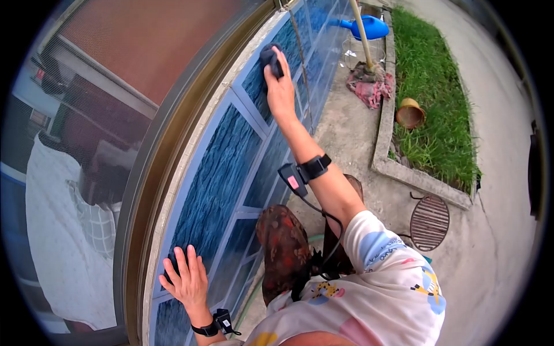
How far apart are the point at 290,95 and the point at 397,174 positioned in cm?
74.1

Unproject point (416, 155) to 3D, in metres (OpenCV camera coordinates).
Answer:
(0.739, -0.099, 0.683)

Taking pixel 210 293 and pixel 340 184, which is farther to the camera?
pixel 210 293

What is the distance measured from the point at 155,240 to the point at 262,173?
0.321m

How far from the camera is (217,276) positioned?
42.7 cm

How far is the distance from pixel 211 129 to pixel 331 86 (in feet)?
3.250

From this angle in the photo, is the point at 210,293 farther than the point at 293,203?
No

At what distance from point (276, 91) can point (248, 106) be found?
0.061 m

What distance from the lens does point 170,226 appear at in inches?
9.04

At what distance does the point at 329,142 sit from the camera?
3.034ft

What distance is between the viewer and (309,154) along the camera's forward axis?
1.045 ft

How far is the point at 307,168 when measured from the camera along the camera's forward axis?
32.9cm

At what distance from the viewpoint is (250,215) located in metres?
0.506

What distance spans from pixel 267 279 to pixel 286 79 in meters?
0.509

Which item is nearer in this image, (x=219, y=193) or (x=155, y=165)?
(x=155, y=165)

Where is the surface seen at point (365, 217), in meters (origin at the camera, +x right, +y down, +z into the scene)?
(0.158, 0.072, 0.262)

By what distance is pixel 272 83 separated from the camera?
0.934ft

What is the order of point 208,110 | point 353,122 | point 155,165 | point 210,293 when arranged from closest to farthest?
point 155,165
point 208,110
point 210,293
point 353,122

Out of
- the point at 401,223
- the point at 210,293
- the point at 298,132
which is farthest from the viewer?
the point at 401,223

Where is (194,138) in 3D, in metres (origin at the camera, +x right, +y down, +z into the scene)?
(-0.114, -0.053, 0.240)

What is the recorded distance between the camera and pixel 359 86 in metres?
0.862

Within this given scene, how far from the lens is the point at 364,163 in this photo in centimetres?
84.0

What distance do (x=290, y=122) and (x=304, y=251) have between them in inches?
15.12
